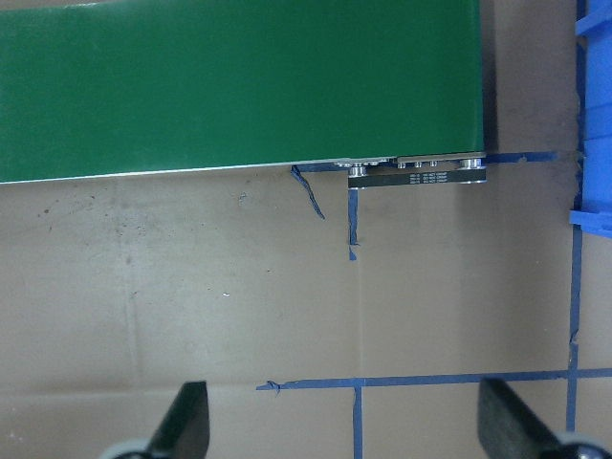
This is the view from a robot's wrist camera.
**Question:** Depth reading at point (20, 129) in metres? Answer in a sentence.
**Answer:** As far as I can tell, point (20, 129) is 0.398 meters from the camera.

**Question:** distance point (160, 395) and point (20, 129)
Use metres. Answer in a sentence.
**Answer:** The direct distance between point (160, 395) and point (20, 129) works out to 0.308 meters.

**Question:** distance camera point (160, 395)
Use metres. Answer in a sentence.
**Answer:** The distance from the camera to point (160, 395) is 0.499 meters.

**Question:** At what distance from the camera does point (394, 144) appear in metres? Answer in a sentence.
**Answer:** The distance between the lens and point (394, 144) is 0.392 meters.

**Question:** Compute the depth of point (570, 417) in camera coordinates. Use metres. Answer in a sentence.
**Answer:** As far as I can tell, point (570, 417) is 0.493 meters from the camera.

